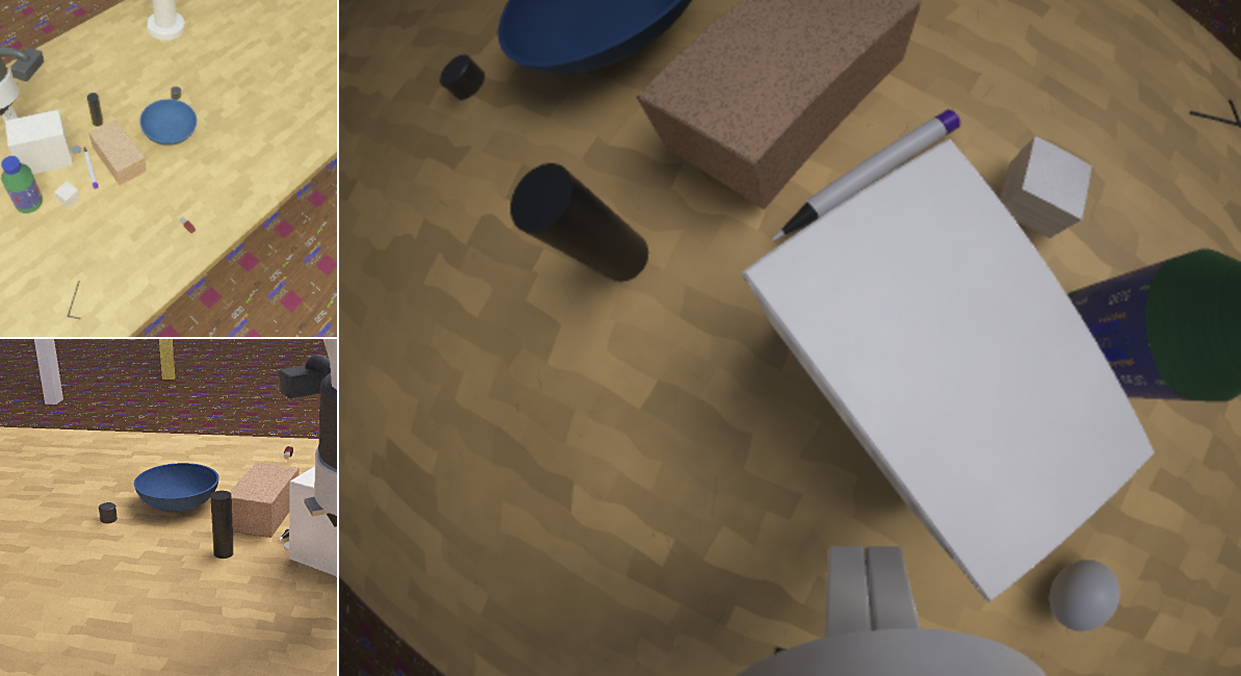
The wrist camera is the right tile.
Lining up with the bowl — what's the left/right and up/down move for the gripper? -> Left by 14.6 cm, up by 27.9 cm.
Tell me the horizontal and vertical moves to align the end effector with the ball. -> Right by 10.0 cm, down by 3.3 cm.
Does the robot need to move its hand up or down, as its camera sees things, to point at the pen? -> Up.
